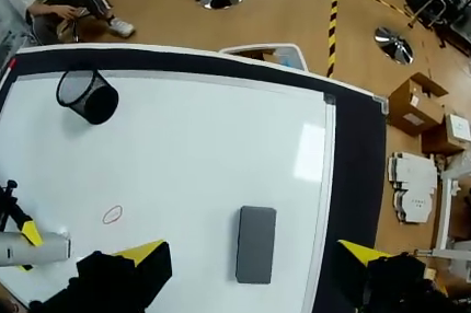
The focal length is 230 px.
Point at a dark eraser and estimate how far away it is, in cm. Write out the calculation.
Position in the image: (256, 227)
Edges: (237, 244), (272, 246)
Apparent span = sqrt((272 - 237)**2 + (246 - 244)**2) = 35 px
Actual span ~ 4.8 cm
Distance = focal length * actual span / apparent span = 230 * 4.8 / 35 = 31.5 cm
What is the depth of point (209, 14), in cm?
140.8
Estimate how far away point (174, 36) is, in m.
1.36
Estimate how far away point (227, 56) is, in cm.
42.1
